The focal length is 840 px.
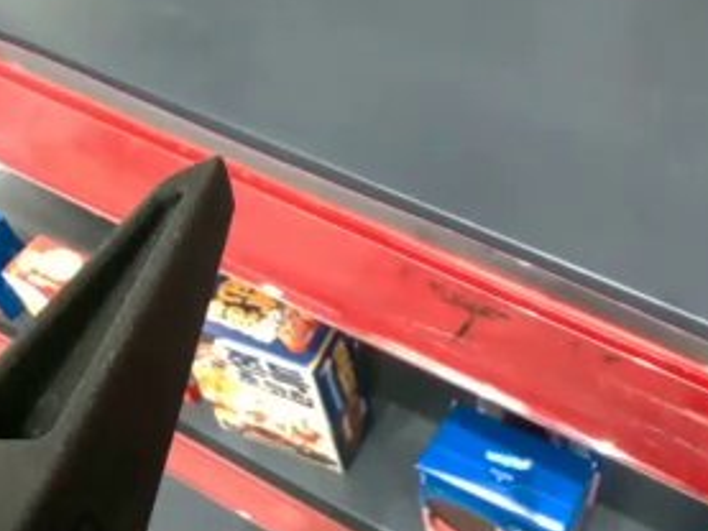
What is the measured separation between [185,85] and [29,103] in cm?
6.5

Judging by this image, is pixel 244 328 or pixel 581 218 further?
pixel 244 328

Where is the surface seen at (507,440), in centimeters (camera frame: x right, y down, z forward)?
(8.7, 9.9, 47.2)

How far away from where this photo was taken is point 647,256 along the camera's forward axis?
246mm

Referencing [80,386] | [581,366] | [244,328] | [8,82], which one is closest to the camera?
[80,386]

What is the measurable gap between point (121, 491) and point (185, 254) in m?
0.030

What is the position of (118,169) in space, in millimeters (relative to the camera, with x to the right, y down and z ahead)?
(-83, -35, 318)

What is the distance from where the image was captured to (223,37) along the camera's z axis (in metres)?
0.311

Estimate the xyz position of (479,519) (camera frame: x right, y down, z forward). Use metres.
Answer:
(0.073, 0.145, 0.482)

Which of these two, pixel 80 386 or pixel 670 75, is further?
pixel 670 75

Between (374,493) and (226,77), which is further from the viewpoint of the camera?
(374,493)

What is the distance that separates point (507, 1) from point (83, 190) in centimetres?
17.8

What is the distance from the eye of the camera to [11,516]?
0.075 metres

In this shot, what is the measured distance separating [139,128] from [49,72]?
40 mm

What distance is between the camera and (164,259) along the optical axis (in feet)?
0.337

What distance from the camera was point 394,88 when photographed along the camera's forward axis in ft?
0.954

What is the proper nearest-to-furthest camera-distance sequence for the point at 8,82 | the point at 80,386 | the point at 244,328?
the point at 80,386
the point at 8,82
the point at 244,328

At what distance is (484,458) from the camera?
46.8cm

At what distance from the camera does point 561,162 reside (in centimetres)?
26.8

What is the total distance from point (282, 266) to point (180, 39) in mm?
91

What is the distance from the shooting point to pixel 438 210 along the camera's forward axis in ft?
0.861

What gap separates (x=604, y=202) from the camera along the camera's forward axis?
0.258 meters
